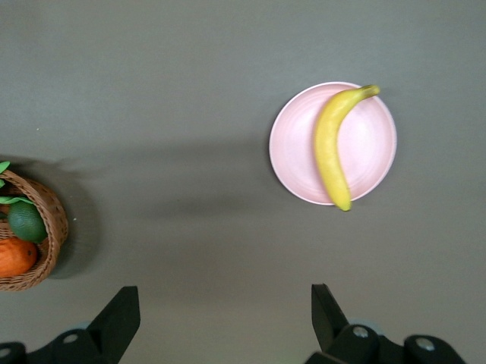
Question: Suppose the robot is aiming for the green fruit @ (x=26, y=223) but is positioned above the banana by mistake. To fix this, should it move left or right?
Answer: left

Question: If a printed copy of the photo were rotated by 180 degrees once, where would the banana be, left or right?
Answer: left

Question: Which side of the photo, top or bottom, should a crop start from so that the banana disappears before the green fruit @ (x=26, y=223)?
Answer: top

